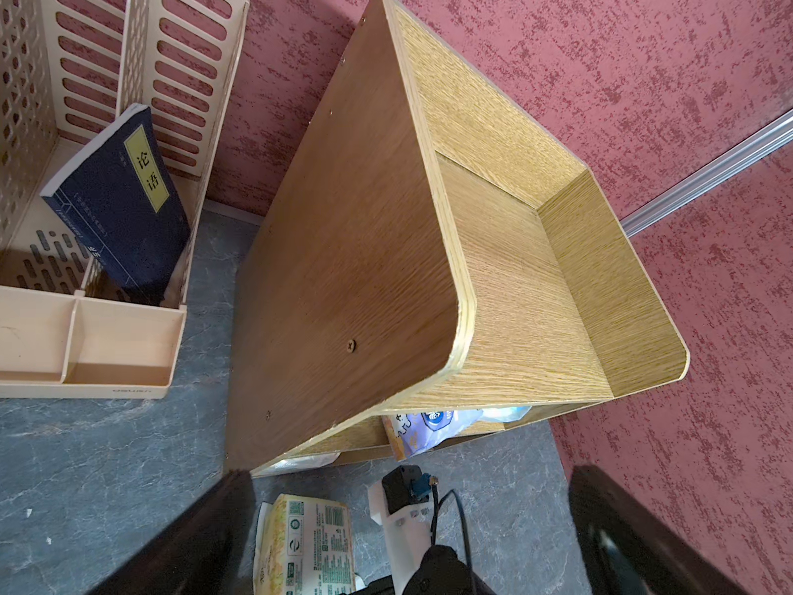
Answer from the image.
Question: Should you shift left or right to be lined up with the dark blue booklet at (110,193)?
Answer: Going by the photo, left.

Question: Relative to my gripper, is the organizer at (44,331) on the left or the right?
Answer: Hmm, left.

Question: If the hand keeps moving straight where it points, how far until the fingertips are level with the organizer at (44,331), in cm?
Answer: About 20.8 cm.

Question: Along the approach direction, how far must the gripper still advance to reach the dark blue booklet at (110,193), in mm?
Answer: About 262 mm.

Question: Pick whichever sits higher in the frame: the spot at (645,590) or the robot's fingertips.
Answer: In the frame, the robot's fingertips appear higher than the spot at (645,590).

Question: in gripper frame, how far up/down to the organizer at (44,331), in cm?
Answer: Shift 8.5 cm down.

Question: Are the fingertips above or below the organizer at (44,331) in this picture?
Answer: In the picture, the fingertips are below the organizer at (44,331).

